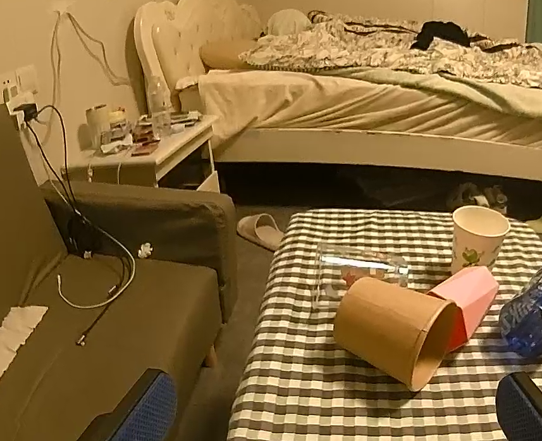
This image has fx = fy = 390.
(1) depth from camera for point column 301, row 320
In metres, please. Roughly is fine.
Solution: about 0.41 m
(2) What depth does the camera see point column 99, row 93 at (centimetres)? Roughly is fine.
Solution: about 130 cm
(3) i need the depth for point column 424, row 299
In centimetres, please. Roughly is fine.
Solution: about 30 cm
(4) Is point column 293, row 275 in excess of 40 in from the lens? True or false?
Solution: false
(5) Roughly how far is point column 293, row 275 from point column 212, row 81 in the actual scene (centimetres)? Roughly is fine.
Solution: about 126 cm
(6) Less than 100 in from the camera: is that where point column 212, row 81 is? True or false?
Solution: true
